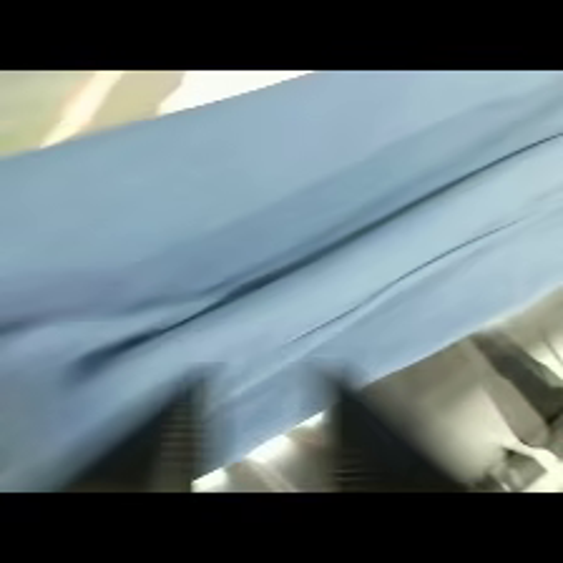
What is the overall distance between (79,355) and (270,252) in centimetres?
10.2

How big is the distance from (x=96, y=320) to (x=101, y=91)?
0.093 meters

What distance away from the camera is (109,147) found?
0.235 meters

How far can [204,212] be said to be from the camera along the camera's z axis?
0.882ft

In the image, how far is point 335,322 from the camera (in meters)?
0.337

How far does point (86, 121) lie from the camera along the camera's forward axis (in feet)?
0.748

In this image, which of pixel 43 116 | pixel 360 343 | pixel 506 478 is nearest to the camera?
pixel 43 116

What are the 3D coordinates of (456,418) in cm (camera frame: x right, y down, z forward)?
(15.2, 10.0, 47.2)

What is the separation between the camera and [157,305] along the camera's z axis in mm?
270

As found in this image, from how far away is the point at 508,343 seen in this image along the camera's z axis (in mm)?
472

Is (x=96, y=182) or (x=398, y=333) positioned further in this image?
(x=398, y=333)

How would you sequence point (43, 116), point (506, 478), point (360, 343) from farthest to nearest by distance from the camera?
point (506, 478) > point (360, 343) > point (43, 116)

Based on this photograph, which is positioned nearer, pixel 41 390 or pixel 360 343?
pixel 41 390

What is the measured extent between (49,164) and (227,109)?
79 millimetres

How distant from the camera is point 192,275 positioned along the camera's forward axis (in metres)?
0.276

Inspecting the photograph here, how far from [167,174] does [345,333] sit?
14.6 cm

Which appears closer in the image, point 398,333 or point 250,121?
point 250,121

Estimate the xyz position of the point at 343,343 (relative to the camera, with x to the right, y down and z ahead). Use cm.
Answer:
(4.6, 3.0, 34.6)

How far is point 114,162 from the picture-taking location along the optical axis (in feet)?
0.780

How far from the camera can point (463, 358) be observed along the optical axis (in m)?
0.446

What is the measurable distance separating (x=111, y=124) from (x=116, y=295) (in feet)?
0.232

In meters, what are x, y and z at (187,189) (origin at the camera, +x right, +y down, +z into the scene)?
(-0.032, -0.044, 0.260)

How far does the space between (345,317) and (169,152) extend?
14.4 centimetres
